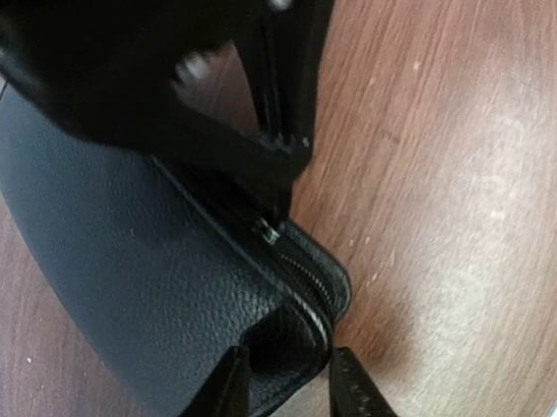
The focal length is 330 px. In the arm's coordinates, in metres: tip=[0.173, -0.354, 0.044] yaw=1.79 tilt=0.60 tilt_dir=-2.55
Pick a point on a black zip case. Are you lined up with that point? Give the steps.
Black zip case: at (110, 240)
Spot straight below the gripper: (290, 360)
Error right in the image ≈ -0.074 m
Error up in the image ≈ 0.035 m
Image right, in the arm's axes = (cos(yaw), sin(yaw)) = (cos(1.79), sin(1.79)) = (-0.217, 0.976)
Image up, in the arm's axes = (-sin(yaw), cos(yaw)) = (-0.976, -0.217)
Move = error right × image right + error up × image up = -0.074 × (-0.217, 0.976) + 0.035 × (-0.976, -0.217) = (-0.018, -0.080) m
Target = tip + move = (0.173, -0.354) + (-0.018, -0.080) = (0.155, -0.434) m
Distance to move = √((-0.018)² + (-0.080)²) = 0.082 m
Lined up (within 0.02 m)? 0.082 ≥ 0.02, so no
